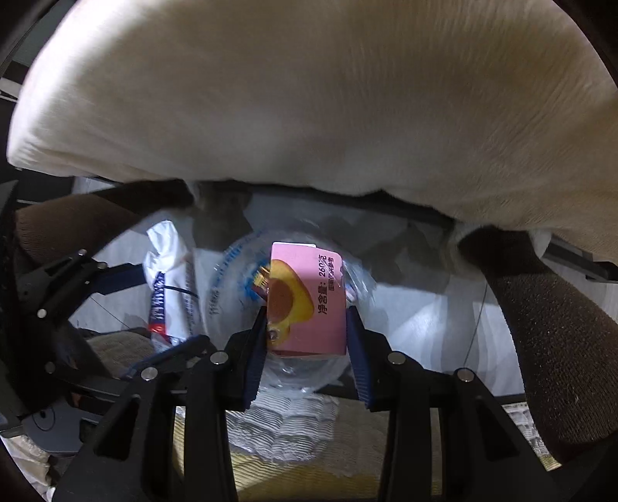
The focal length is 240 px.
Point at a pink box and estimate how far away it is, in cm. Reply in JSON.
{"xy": [305, 309], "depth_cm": 10.9}
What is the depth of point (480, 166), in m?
0.080
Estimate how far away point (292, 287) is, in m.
0.115
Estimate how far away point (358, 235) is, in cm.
43.4
